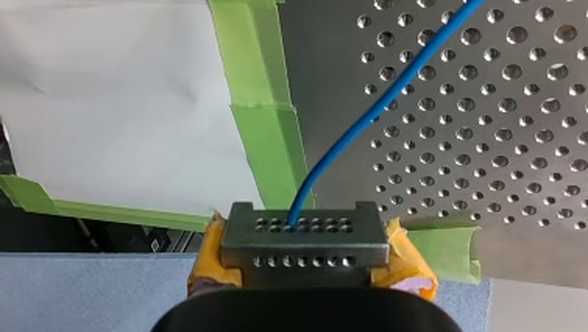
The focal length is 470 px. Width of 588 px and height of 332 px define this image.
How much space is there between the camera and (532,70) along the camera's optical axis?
0.230 meters

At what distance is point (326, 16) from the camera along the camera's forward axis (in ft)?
0.791

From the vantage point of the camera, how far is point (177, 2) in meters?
0.262

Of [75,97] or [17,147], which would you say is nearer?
[75,97]

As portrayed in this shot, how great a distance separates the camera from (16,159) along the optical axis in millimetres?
446

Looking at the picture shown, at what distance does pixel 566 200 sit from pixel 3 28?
0.392 m

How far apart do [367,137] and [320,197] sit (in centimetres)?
7.2

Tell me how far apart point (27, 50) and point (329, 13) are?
0.231m

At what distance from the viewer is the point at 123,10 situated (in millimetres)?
279

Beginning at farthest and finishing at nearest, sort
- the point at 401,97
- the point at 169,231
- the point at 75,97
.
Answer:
the point at 169,231 → the point at 75,97 → the point at 401,97

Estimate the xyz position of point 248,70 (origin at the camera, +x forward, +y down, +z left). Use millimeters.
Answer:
(280, -57, 27)

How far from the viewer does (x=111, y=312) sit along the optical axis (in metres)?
0.465

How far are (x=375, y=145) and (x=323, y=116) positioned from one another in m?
0.038

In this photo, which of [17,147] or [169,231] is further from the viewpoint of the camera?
[169,231]

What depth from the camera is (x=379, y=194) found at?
32.2 cm

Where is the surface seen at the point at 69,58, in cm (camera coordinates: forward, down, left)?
(32.5, -7.4, 15.4)

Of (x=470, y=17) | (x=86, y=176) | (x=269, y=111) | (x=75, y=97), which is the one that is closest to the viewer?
(x=470, y=17)

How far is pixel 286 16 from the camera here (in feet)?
0.813

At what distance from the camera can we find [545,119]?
24.7cm

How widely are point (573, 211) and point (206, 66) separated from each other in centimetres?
23.9

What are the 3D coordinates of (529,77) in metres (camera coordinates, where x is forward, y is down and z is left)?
(0.233, -0.044, -0.116)

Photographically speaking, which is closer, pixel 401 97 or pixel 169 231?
pixel 401 97

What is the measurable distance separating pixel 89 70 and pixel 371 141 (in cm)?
19.9
